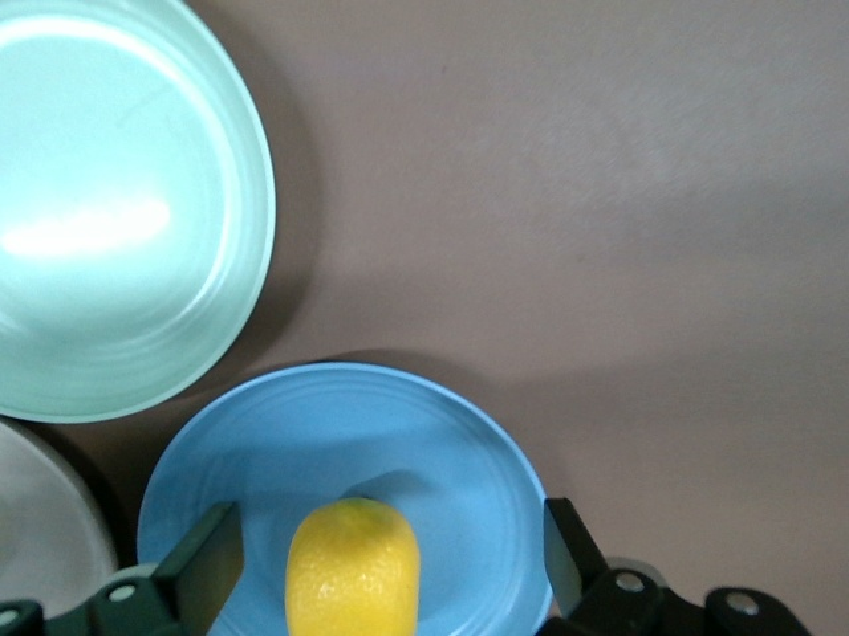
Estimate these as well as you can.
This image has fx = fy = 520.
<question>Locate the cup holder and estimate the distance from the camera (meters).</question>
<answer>No cup holder in this image.</answer>
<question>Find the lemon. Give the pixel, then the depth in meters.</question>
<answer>[353, 566], 0.202 m</answer>
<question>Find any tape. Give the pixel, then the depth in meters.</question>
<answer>Tape not visible.</answer>
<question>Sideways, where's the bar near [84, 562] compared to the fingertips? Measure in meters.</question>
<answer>Not visible.</answer>
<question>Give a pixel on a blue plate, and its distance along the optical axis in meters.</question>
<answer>[453, 451], 0.237 m</answer>
